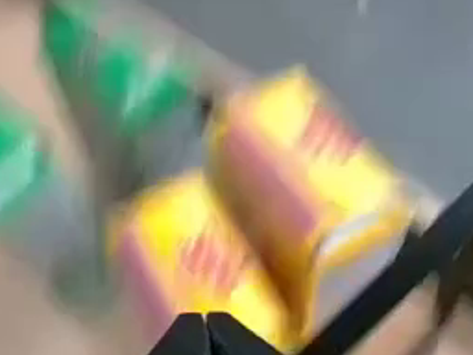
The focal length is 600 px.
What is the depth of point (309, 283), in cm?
19.9
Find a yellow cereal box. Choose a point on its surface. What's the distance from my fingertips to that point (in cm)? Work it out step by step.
Where the fingertips would meet: pixel (211, 336), depth ≈ 10.9 cm
Yellow cereal box: pixel (181, 250), depth ≈ 19.9 cm
Forward = object depth - fingertip depth = 19.9 - 10.9 = 9.0 cm
Right of the fingertips ≈ -0.1 cm
Down from the fingertips ≈ -1.3 cm
Distance = √(forward² + right² + down²) = √(9.0² + (-0.1)² + (-1.3)²) = 9.1 cm
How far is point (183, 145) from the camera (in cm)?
27.8
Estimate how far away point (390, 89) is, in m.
1.275
